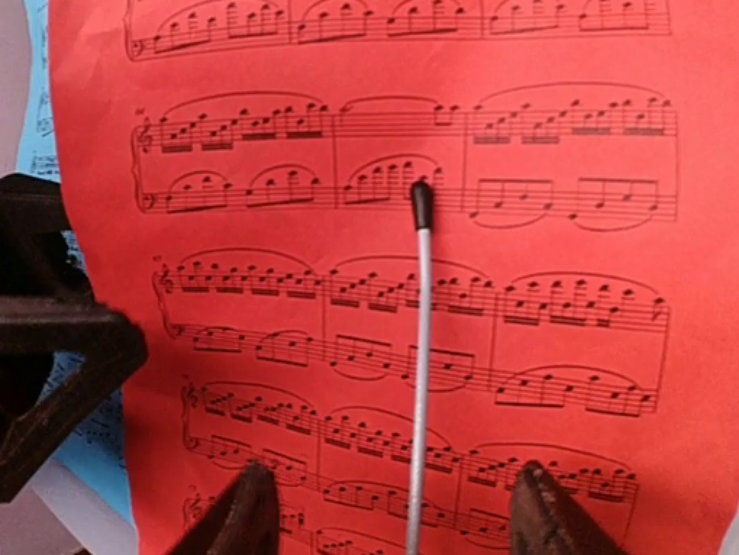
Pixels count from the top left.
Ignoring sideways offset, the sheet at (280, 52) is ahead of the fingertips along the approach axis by 7.7 centimeters.
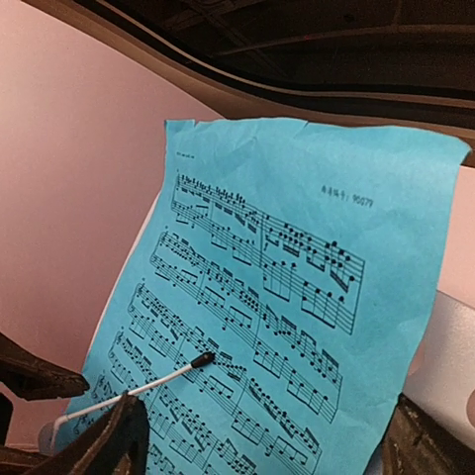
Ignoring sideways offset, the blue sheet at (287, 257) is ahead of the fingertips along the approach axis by 5.6 centimeters.
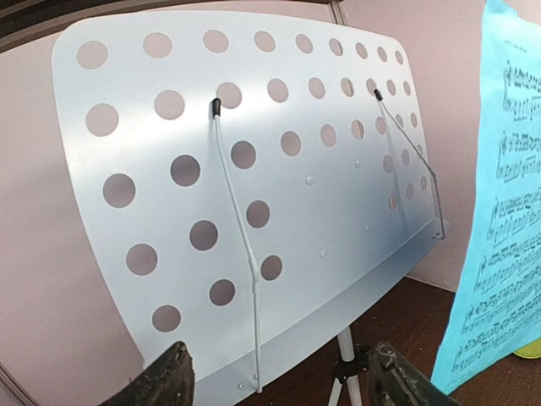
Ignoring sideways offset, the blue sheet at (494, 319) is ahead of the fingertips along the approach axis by 5.7 centimeters.
